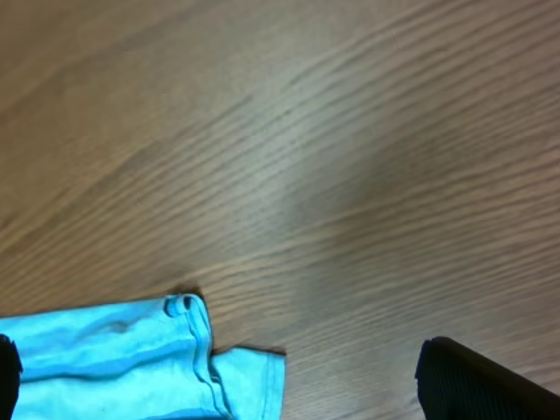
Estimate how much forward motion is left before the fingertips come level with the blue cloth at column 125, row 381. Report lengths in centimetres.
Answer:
22.2
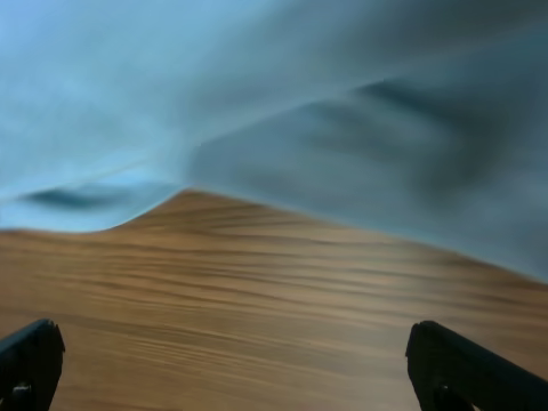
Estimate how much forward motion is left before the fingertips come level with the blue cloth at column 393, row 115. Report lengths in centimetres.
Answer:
4.5
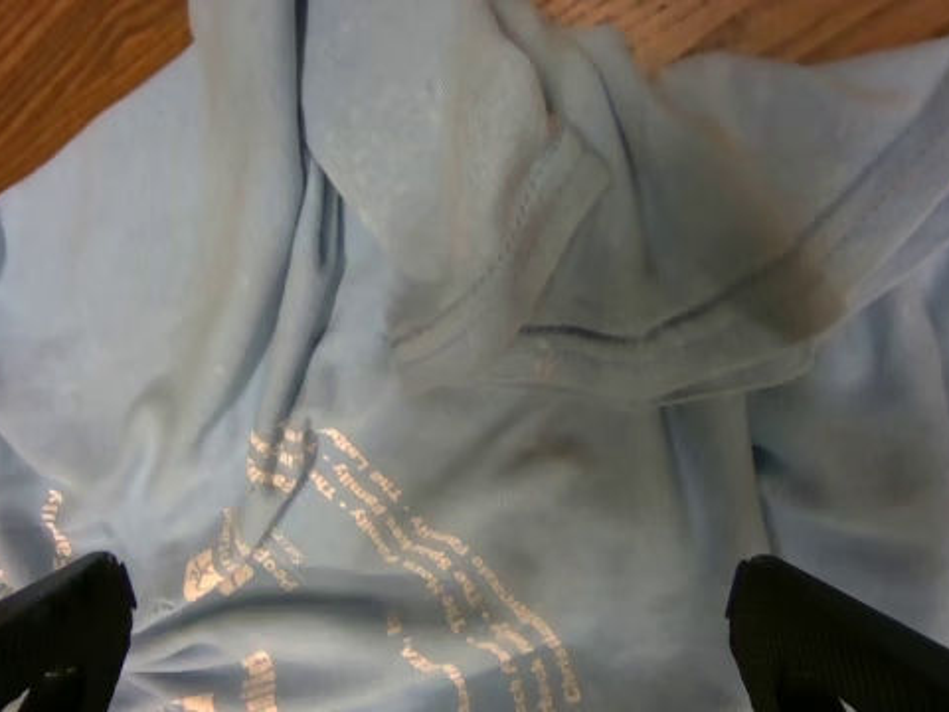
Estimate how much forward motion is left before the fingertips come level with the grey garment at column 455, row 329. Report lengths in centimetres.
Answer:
9.6
